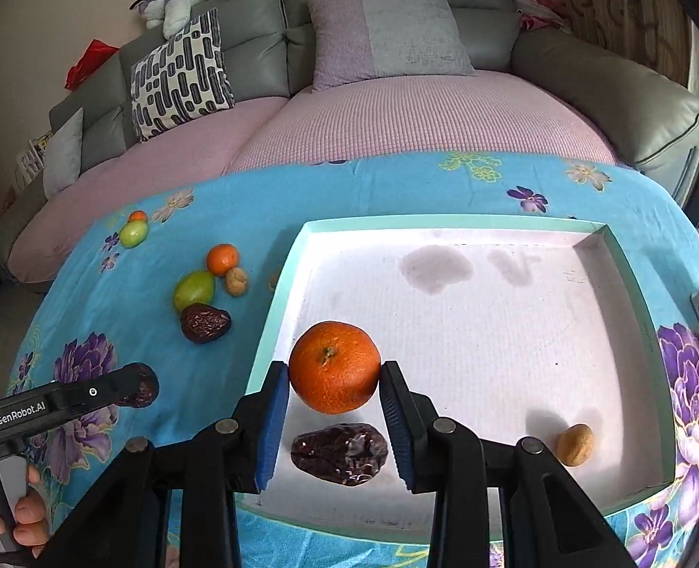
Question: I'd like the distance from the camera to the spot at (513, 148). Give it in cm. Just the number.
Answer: 36.9

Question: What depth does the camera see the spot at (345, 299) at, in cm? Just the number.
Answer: 24.2

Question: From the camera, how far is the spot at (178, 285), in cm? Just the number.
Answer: 25.4

